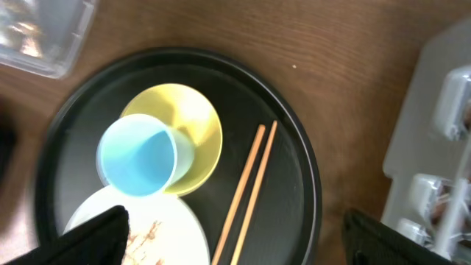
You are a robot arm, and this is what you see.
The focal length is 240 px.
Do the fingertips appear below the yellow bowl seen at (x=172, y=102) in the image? Yes.
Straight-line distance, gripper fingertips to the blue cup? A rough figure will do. About 21 cm from the blue cup.
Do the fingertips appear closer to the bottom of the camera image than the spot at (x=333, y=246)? No.
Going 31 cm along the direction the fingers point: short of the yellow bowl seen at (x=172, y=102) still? no
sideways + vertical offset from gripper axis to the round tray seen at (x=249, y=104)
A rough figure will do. The gripper should go 2 cm to the right and 2 cm down.
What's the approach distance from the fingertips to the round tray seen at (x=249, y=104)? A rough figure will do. 21 cm along the approach axis.
